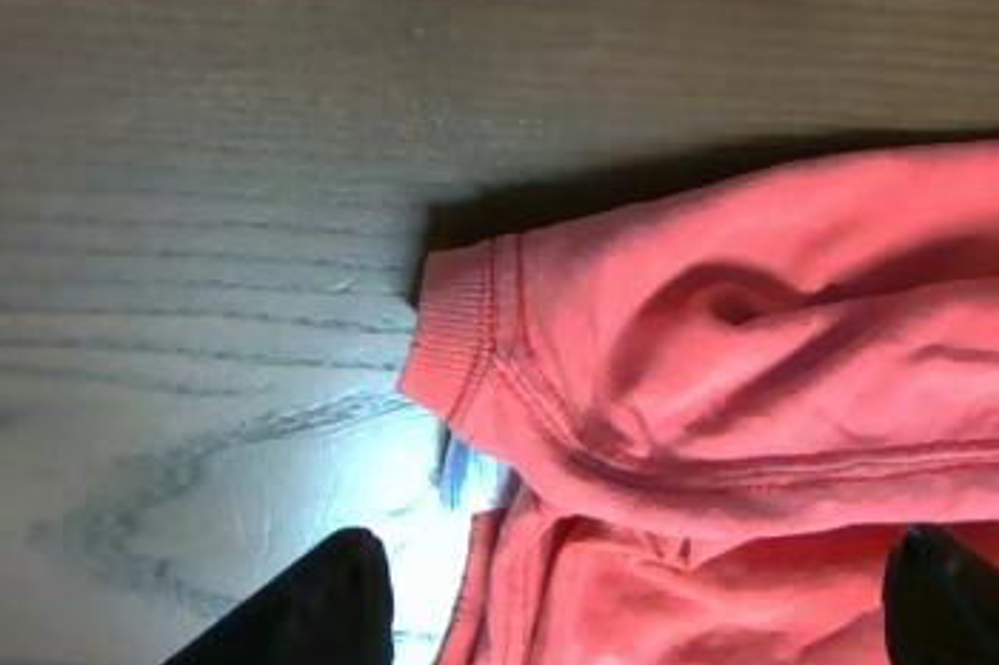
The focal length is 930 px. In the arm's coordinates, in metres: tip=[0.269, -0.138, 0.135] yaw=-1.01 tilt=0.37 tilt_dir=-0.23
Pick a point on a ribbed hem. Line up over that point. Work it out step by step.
Ribbed hem: pixel (469, 315)
Going straight down, the gripper lands at: (495, 290)
Error right in the picture ~ -0.007 m
Error up in the picture ~ -0.005 m
Picture right, in the arm's axes = (cos(yaw), sin(yaw)) = (cos(-1.01), sin(-1.01)) = (0.532, -0.847)
Picture up, in the arm's axes = (-sin(yaw), cos(yaw)) = (0.847, 0.532)
Move = error right * picture right + error up * picture up = -0.007 * (0.532, -0.847) + (-0.005) * (0.847, 0.532) = (-0.008, 0.003) m
Target = tip + move = (0.269, -0.138) + (-0.008, 0.003) = (0.261, -0.135) m
Length of the move = sqrt((-0.008)**2 + 0.003**2) = 0.009 m
Lined up before moving (within 0.02 m)? 0.009 < 0.02, so yes
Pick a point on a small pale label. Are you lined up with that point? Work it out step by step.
Small pale label: pixel (458, 478)
Going straight down, the gripper lands at: (495, 290)
Error right in the picture ~ -0.008 m
Error up in the picture ~ -0.055 m
Picture right, in the arm's axes = (cos(yaw), sin(yaw)) = (cos(-1.01), sin(-1.01)) = (0.532, -0.847)
Picture up, in the arm's axes = (-sin(yaw), cos(yaw)) = (0.847, 0.532)
Move = error right * picture right + error up * picture up = -0.008 * (0.532, -0.847) + (-0.055) * (0.847, 0.532) = (-0.051, -0.022) m
Target = tip + move = (0.269, -0.138) + (-0.051, -0.022) = (0.218, -0.160) m
Length of the move = sqrt((-0.051)**2 + (-0.022)**2) = 0.056 m
Lined up (within 0.02 m)? 0.056 >= 0.02, so no
